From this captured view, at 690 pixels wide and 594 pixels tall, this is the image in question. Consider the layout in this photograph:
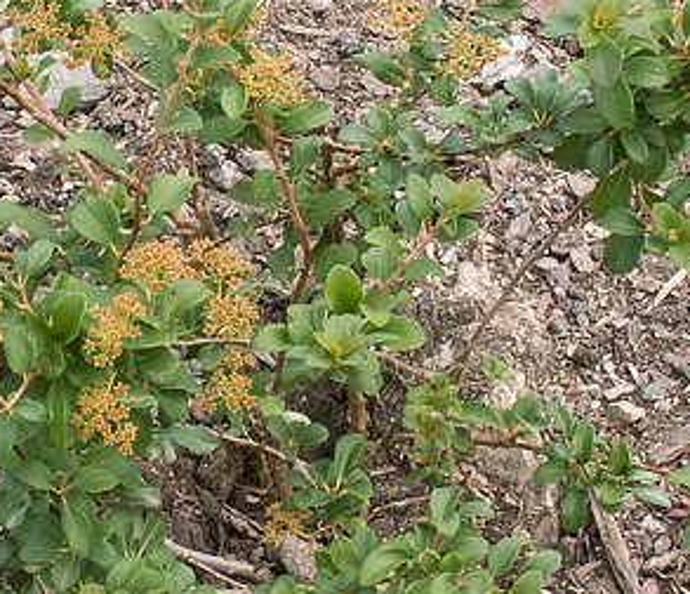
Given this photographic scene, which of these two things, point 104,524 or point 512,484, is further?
point 512,484

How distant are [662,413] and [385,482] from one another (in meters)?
0.62

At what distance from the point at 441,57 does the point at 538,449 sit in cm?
68

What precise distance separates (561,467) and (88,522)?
86cm

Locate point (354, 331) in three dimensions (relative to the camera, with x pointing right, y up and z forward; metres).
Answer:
(0.01, -0.05, 2.56)

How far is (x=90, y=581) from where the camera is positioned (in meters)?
2.62

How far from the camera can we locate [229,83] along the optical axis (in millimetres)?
2705

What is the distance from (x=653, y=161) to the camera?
2761 millimetres

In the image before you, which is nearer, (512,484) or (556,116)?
(556,116)

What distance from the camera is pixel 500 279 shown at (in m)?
3.80

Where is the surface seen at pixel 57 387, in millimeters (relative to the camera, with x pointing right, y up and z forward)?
(-396, -125, 2393)

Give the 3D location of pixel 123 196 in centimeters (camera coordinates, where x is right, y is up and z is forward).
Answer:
(-35, 16, 273)

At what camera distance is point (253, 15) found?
2.63 meters

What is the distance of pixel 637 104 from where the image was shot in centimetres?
271

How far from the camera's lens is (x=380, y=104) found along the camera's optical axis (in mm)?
3047

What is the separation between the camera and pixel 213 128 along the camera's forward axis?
9.08 feet

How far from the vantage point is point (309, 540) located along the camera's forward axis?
321 centimetres

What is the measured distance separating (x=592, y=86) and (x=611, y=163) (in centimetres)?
14

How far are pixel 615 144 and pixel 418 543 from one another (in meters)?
0.69

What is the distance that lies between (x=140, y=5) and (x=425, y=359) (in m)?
1.35

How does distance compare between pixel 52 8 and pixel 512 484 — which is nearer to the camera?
pixel 52 8
